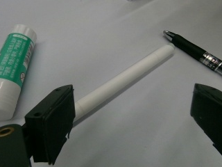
distance the white tube seen at (125, 74) and the green-and-white glue stick seen at (6, 71)
Report lengths in millimeters.
=> 101
Distance of the spot at pixel (204, 126) from the lens? Report lengths in millimeters.
=> 78
Is the white tube seen at (125, 74) less than 97 mm out from the lens? Return a boolean.
=> false
